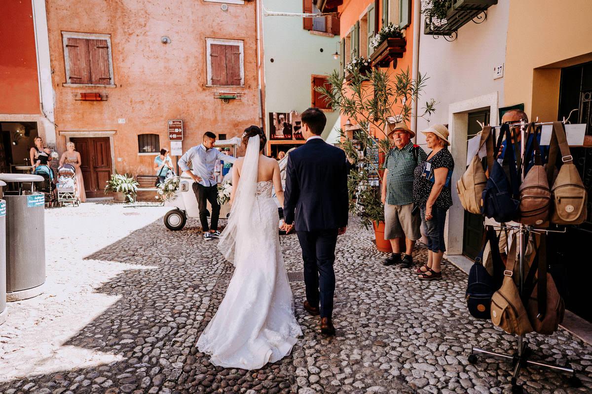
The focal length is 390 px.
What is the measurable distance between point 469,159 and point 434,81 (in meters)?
3.47

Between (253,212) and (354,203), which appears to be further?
(354,203)

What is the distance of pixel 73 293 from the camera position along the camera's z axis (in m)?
4.49

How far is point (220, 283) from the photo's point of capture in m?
4.77

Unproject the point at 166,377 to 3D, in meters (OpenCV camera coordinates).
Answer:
(-0.91, 1.27, 2.77)

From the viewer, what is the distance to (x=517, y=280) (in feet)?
8.66

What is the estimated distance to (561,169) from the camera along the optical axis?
8.00 feet

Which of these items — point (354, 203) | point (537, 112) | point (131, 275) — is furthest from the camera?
point (354, 203)

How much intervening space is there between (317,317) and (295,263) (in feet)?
6.06

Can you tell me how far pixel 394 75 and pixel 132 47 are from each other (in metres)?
10.7

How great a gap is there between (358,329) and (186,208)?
5.20 meters

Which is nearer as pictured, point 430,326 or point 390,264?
point 430,326

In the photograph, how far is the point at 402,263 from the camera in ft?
17.4

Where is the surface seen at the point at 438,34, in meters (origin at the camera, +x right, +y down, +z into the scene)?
(1.98, -2.26, 5.48)

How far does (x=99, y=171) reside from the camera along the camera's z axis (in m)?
14.5

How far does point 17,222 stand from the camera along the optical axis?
4.07 meters

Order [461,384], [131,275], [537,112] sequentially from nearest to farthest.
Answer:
[461,384] → [537,112] → [131,275]

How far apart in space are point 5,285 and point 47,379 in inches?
61.2

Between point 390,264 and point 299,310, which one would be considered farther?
point 390,264

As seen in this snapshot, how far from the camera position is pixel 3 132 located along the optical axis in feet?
48.1

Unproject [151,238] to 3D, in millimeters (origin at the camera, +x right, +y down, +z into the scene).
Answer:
(-2704, 781, 7379)

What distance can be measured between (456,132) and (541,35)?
2.02m

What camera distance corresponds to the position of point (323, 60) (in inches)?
685
